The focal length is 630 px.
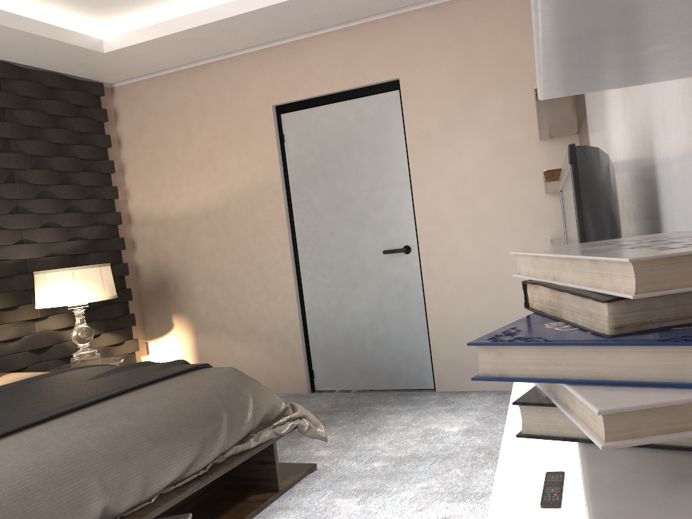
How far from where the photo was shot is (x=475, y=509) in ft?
7.77

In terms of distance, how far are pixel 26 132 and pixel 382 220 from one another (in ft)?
8.08

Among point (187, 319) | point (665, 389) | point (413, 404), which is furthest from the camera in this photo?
point (187, 319)

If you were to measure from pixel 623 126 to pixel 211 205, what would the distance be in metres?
3.91

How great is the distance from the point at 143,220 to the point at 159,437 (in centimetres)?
321

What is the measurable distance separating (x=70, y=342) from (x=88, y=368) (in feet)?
5.69

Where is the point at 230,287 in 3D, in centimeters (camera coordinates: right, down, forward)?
(-87, 21, 490)

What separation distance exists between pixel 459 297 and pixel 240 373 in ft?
5.45

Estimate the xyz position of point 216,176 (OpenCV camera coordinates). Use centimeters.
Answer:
(-96, -62, 486)

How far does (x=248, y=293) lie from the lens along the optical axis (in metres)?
4.82

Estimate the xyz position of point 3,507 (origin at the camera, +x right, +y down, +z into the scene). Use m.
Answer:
(-0.91, 0.67, 1.82)

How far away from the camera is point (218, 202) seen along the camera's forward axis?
192 inches

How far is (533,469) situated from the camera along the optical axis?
1704 millimetres

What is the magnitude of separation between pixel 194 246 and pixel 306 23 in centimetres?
191

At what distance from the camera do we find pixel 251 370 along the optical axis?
487 cm

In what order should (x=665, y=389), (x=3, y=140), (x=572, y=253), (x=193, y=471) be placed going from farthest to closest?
1. (x=3, y=140)
2. (x=193, y=471)
3. (x=572, y=253)
4. (x=665, y=389)

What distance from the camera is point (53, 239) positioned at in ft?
15.0

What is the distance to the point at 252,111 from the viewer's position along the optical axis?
15.3 feet

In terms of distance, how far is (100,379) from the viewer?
2716mm

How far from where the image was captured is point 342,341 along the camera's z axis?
4.54 metres

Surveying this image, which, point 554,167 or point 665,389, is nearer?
point 665,389

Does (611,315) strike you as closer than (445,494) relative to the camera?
Yes
